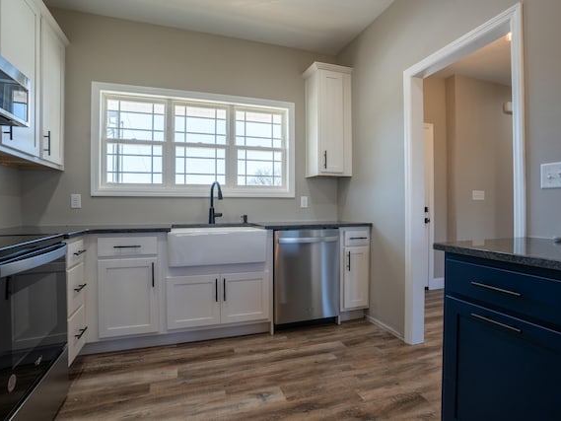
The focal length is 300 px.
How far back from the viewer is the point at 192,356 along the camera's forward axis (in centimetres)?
229

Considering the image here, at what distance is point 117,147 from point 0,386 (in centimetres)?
223

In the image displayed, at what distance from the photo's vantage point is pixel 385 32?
8.89ft

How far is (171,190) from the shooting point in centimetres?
298

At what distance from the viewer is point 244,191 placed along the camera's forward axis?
320cm

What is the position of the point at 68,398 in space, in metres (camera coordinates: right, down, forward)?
(-1.21, 1.08, 1.76)

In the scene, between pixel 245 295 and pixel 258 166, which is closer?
pixel 245 295

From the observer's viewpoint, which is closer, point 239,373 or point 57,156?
point 239,373

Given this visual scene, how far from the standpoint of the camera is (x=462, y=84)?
385 cm

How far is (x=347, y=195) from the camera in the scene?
334 centimetres

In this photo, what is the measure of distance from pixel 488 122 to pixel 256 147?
3120mm

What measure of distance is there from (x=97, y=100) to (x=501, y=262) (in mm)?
3201

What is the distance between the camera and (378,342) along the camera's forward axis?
2468 mm

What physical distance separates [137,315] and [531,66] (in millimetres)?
2943

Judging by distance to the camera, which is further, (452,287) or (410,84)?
(410,84)

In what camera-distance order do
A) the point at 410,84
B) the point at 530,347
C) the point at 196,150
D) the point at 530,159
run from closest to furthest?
the point at 530,347
the point at 530,159
the point at 410,84
the point at 196,150

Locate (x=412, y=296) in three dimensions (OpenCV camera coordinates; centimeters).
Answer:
(107, 69, 242)

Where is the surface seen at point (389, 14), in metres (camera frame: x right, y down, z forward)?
(0.96, -1.72, 2.65)

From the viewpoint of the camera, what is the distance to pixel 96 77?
278cm

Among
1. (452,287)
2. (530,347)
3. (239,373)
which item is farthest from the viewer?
(239,373)

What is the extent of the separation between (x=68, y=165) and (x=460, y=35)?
3234 mm

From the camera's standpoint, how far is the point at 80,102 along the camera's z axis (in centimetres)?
275

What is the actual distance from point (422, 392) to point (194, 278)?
176 cm
